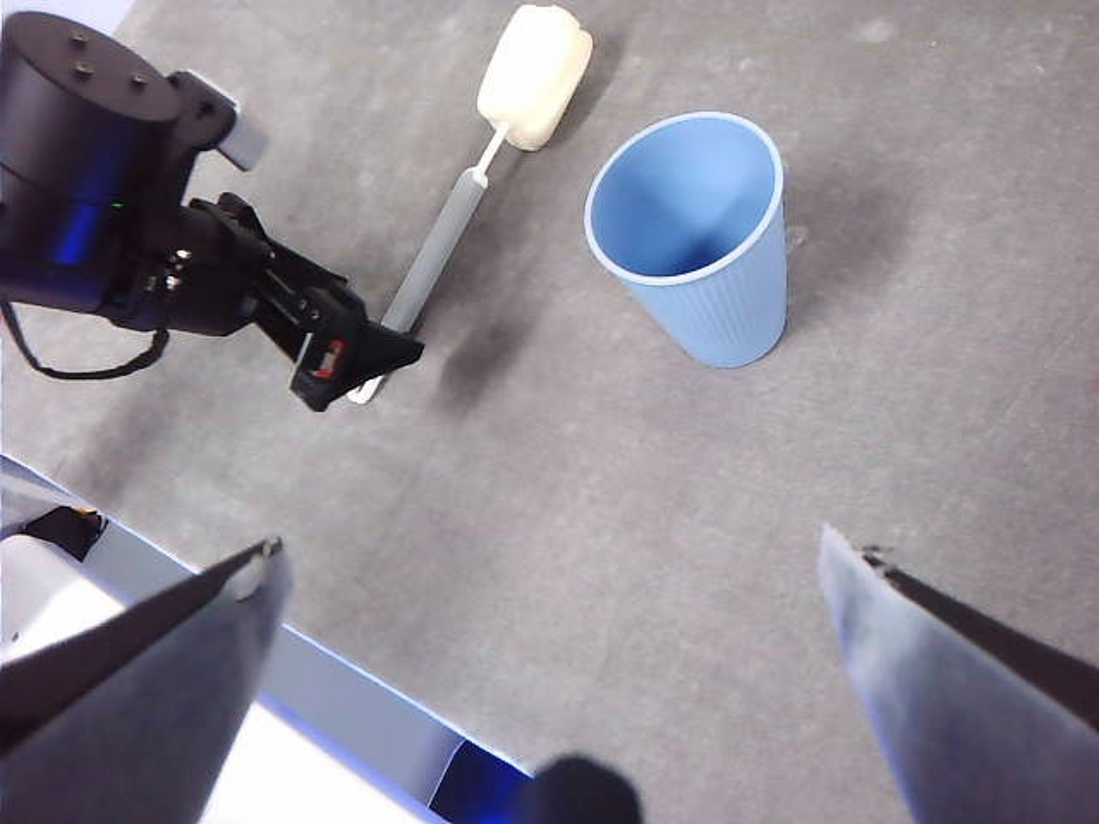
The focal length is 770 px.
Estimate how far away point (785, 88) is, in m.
0.45
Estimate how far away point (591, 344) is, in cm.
43.4
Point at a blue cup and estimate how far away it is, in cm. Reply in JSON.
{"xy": [684, 205], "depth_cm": 36.9}
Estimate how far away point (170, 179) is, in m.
0.32
